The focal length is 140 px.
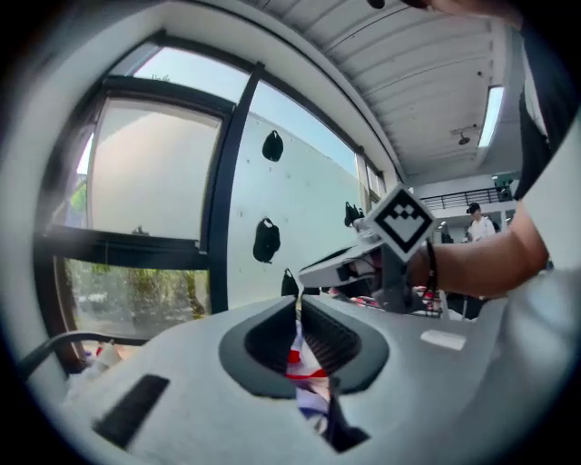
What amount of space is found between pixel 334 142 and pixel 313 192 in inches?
35.54

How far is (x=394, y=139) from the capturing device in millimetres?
1859

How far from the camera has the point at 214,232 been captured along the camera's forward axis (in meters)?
0.544

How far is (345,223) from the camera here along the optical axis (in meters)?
1.408

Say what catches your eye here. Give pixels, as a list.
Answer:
- cloth [300,359]

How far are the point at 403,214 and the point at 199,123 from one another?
1033 mm

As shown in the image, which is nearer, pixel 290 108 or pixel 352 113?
pixel 290 108

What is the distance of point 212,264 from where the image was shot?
527 mm

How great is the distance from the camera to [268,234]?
32.39 inches

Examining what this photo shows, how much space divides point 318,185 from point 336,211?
0.324 metres

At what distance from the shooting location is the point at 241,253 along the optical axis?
0.709m

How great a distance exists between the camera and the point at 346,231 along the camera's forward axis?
4.631 feet

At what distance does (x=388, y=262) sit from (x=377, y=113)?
236.9 cm

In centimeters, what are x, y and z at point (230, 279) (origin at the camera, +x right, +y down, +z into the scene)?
(-34.4, 26.2, 65.8)

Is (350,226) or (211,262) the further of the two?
(350,226)

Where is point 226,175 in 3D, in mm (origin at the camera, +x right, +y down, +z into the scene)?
(-329, -255, 589)

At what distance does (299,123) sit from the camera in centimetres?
109.7

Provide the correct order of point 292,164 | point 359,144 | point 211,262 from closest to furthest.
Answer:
point 211,262
point 292,164
point 359,144
